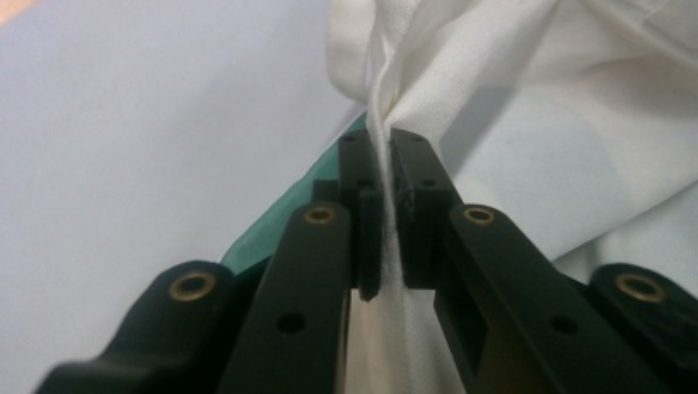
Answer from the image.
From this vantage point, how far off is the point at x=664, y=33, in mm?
165 mm
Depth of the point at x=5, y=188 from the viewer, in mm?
181 mm
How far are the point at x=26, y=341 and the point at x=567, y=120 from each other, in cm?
25.8 cm
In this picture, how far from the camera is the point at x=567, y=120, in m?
0.176 m
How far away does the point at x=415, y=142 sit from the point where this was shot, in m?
0.105 m
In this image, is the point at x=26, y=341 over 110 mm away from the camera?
yes
